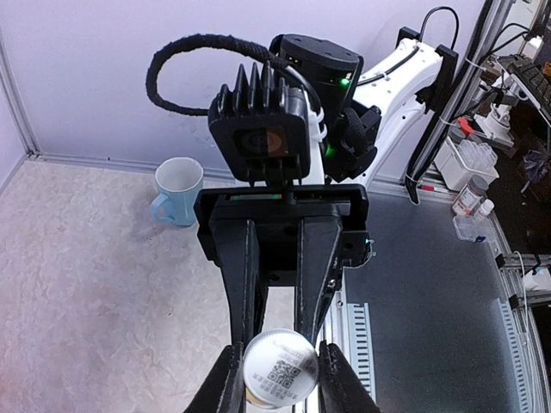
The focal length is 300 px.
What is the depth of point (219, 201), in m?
0.167
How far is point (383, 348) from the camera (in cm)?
45.0
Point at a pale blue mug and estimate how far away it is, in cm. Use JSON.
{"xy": [178, 176], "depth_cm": 51.7}
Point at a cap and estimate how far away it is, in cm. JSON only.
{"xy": [280, 359], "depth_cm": 8.6}
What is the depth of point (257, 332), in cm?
14.1
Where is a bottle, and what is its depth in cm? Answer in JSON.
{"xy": [466, 202], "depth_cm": 64.8}
